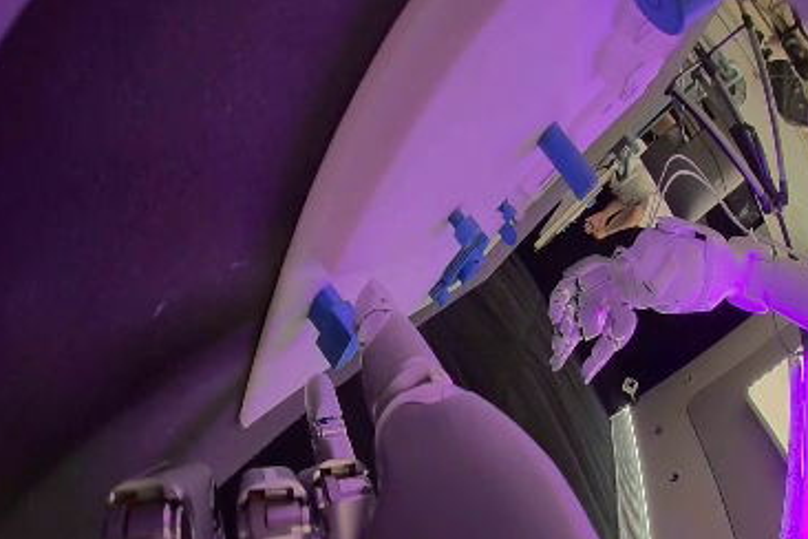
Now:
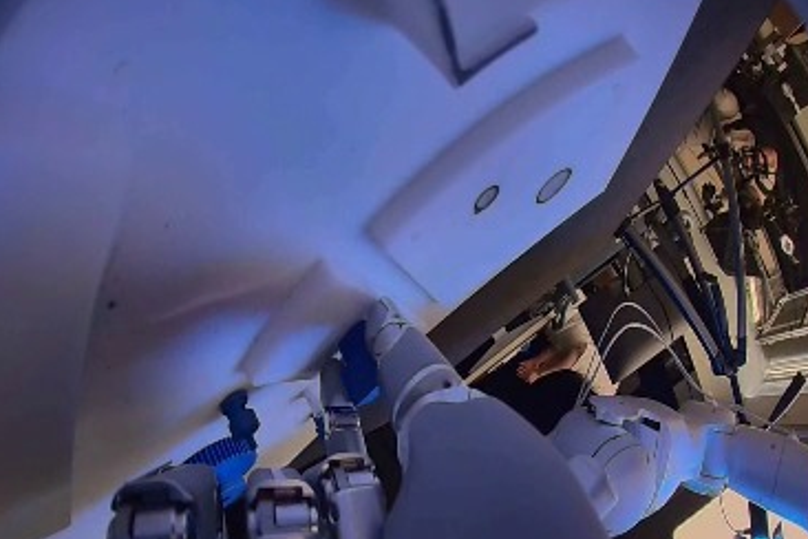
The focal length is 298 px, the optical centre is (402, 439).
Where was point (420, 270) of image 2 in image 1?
[577, 143]
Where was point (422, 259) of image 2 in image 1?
[580, 139]
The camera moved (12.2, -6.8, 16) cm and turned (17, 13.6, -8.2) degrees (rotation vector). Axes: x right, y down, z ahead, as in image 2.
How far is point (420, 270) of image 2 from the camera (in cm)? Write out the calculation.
Match in image 1: (577, 143)
Lens distortion: too large to triangulate
Estimated depth ≈ 12.1 cm
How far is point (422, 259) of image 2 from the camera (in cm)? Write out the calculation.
Match in image 1: (580, 139)
Lens distortion: too large to triangulate
Estimated depth ≈ 11.4 cm
